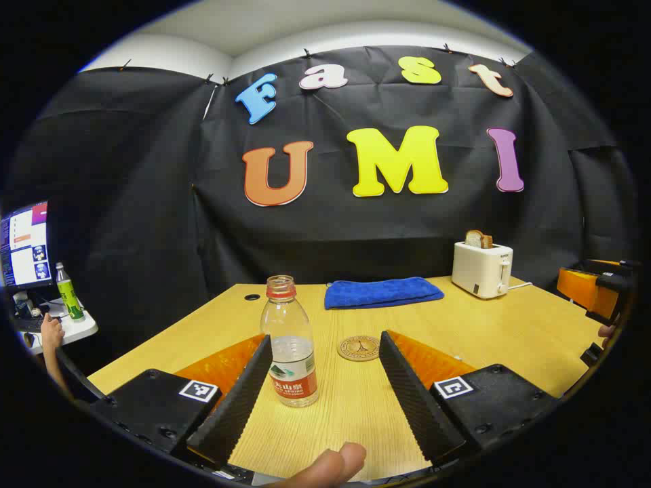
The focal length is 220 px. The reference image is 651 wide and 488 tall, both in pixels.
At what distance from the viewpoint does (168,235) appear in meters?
0.69

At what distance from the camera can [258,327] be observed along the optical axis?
454mm

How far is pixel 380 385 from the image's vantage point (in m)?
0.24

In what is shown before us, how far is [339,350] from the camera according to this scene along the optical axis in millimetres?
348

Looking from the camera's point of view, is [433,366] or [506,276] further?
[506,276]

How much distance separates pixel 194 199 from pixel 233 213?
0.23m

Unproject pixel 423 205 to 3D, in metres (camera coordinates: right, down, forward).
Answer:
(0.334, -0.152, 0.669)

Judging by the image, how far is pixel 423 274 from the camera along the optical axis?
0.72 m

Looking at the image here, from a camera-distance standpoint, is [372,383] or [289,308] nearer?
[289,308]

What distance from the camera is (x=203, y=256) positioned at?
0.81 metres

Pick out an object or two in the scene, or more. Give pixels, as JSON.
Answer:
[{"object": "table", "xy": [506, 324]}]

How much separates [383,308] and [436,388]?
1.628 ft

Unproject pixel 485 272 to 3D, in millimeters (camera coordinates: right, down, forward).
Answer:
(445, 89, 472)

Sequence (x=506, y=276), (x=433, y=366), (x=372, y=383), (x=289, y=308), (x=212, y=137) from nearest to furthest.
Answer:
1. (x=433, y=366)
2. (x=289, y=308)
3. (x=372, y=383)
4. (x=506, y=276)
5. (x=212, y=137)

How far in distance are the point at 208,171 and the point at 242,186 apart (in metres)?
0.20

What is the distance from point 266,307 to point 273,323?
0.02 m

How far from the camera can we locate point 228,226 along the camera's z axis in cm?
79.8

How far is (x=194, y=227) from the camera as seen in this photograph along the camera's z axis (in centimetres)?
79.0
